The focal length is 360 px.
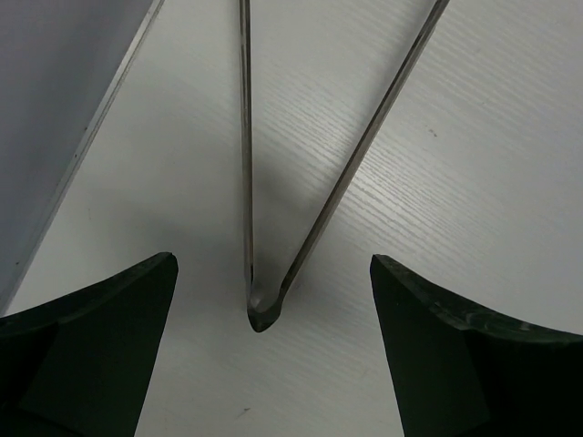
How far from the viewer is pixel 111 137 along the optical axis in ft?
0.695

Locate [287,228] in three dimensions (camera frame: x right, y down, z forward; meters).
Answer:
(0.002, 0.004, 0.217)

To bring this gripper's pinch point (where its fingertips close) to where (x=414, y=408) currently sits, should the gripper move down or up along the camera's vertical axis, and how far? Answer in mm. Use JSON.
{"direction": "down", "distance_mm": 36}

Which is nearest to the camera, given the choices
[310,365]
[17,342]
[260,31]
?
[17,342]

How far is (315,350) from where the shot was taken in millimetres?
229

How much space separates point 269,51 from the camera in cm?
20.3

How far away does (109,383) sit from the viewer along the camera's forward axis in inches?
3.81

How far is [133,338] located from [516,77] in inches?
9.24

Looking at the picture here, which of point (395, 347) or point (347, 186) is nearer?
point (395, 347)

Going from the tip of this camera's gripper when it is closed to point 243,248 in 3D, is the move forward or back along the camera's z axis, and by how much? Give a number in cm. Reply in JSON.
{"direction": "forward", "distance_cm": 7.0}

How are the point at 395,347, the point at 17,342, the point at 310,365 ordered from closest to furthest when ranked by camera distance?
the point at 17,342, the point at 395,347, the point at 310,365

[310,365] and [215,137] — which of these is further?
[310,365]

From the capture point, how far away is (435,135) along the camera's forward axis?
0.683 feet

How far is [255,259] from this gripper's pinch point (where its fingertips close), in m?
0.073

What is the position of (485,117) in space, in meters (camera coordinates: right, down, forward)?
(0.117, -0.061, 0.206)

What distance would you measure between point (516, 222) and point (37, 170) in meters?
0.292

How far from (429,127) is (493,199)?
0.059 metres

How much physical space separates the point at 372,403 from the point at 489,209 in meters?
0.145

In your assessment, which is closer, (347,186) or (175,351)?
(347,186)

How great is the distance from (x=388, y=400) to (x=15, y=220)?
0.863 feet

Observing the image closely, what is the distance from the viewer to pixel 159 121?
0.210 m

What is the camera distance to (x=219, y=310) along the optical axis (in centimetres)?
22.6

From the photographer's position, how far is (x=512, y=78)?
0.666 feet

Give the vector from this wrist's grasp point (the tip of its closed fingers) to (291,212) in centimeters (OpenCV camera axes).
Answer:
(0.9, -2.2, 6.6)

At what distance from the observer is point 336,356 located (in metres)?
0.230

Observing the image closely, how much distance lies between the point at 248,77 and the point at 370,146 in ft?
0.265

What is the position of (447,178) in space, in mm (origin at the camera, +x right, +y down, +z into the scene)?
(97, -26, 212)
